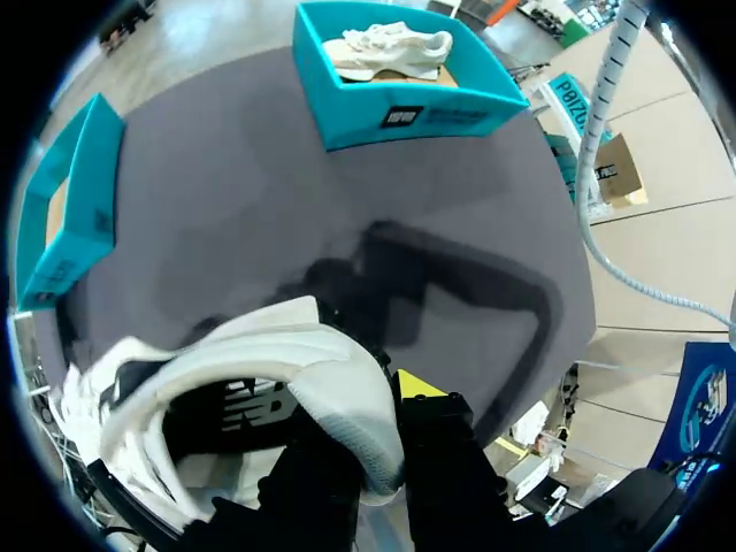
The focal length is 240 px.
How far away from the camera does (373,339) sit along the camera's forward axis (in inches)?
13.53

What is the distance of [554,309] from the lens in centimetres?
48.6

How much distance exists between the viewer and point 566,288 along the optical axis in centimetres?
50.8

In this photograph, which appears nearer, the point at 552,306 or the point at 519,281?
the point at 519,281

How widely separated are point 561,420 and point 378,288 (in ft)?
9.025

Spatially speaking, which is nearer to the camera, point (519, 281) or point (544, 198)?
point (519, 281)

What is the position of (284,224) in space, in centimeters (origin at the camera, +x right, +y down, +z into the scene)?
(-13.7, -8.0, 30.9)

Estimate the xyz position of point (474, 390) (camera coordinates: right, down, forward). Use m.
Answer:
(0.169, 0.201, 0.399)

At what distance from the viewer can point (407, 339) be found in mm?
360

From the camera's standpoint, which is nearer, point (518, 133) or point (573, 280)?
point (518, 133)

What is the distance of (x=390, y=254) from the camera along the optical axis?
0.356 m

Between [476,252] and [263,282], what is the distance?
0.348 meters

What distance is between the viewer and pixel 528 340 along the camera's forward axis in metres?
0.450

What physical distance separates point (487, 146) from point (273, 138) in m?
0.426

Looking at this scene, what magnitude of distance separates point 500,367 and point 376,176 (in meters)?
0.418

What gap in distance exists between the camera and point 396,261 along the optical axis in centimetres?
35.8

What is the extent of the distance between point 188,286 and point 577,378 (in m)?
2.707

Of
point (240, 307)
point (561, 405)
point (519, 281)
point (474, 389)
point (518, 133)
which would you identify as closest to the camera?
point (240, 307)

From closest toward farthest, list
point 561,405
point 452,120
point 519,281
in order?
point 452,120
point 519,281
point 561,405

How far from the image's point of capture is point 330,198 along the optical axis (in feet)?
1.084

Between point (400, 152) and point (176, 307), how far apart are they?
43.1 centimetres

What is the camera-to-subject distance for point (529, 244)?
1.503 ft

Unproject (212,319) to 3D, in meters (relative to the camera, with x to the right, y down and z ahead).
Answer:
(-0.237, 0.050, 0.272)
